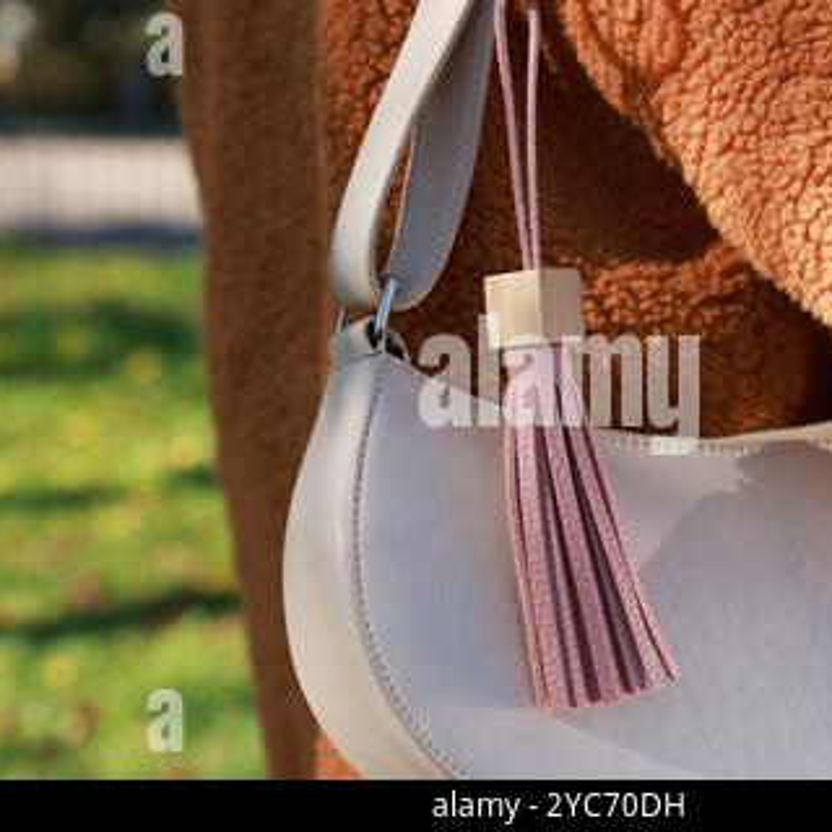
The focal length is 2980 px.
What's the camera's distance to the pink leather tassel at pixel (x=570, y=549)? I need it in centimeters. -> 99.7 cm.
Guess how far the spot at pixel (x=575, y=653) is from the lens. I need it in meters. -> 0.992 m.
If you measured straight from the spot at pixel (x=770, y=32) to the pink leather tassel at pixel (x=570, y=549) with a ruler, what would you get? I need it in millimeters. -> 184 mm.
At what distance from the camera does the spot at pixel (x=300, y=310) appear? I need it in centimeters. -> 117.8 cm.
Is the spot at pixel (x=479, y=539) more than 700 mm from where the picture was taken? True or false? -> True.
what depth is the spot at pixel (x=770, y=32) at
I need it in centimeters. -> 95.9 cm.
